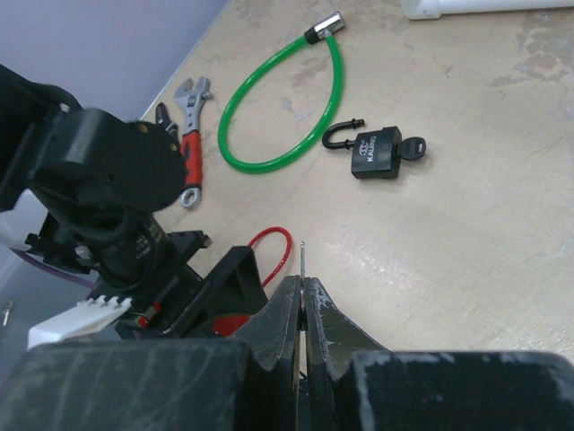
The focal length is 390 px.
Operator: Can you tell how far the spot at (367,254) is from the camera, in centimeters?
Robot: Approximately 40.3 centimeters.
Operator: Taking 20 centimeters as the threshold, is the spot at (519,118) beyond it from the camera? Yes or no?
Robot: Yes.
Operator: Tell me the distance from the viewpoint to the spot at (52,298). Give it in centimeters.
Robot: Approximately 62.6 centimeters.
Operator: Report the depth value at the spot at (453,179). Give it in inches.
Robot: Approximately 15.3 inches.
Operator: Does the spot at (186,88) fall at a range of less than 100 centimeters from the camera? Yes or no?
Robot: Yes.
